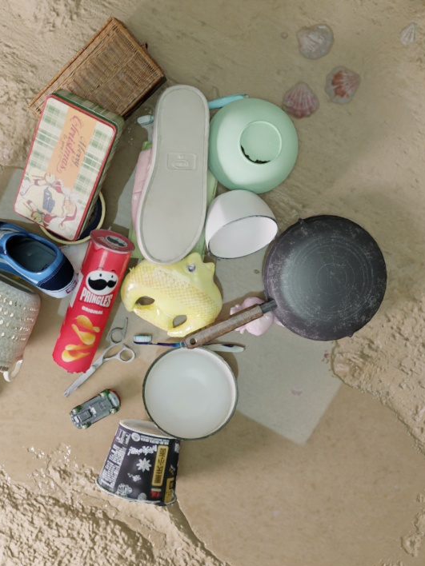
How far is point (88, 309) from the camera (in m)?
1.14
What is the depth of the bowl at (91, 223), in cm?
118.3
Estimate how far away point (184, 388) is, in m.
1.16
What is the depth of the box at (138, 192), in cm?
117.8
